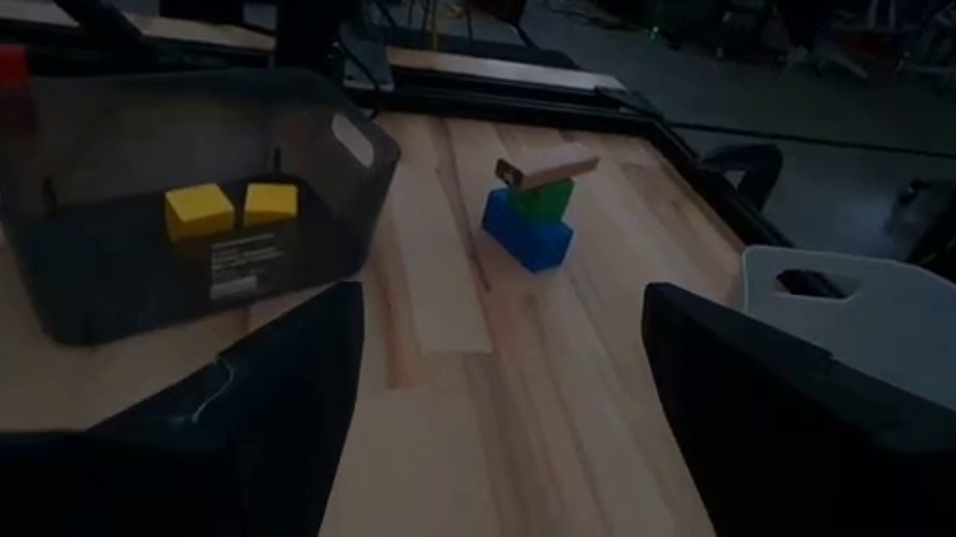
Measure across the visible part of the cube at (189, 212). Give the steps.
True span ≈ 3.6 cm
Edge pixels: (166, 217), (231, 205)
Apparent span = √((231 - 166)² + (217 - 205)²) = 66 px
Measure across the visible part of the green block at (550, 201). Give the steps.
True span ≈ 3.7 cm
Edge pixels: (516, 209), (570, 198)
Apparent span = √((570 - 516)² + (209 - 198)²) = 55 px
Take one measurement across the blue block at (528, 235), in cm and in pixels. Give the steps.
True span ≈ 6.6 cm
Edge pixels: (484, 208), (564, 258)
Apparent span = √((564 - 484)² + (258 - 208)²) = 94 px
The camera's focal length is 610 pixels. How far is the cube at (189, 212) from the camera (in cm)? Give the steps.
Depth = focal length × true span / apparent span = 610 × 3.6 / 66 = 33.3 cm
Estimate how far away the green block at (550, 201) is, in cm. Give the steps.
Depth = focal length × true span / apparent span = 610 × 3.7 / 55 = 41.0 cm
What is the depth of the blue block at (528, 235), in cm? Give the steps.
Depth = focal length × true span / apparent span = 610 × 6.6 / 94 = 42.8 cm
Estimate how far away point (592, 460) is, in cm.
29.4
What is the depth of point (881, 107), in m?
4.02
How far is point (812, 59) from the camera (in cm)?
441.2
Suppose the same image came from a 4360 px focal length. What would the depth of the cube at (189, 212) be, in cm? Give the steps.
Depth = focal length × true span / apparent span = 4360 × 3.6 / 66 = 237.8 cm
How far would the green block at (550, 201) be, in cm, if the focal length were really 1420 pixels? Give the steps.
Depth = focal length × true span / apparent span = 1420 × 3.7 / 55 = 95.5 cm
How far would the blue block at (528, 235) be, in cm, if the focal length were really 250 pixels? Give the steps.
Depth = focal length × true span / apparent span = 250 × 6.6 / 94 = 17.6 cm
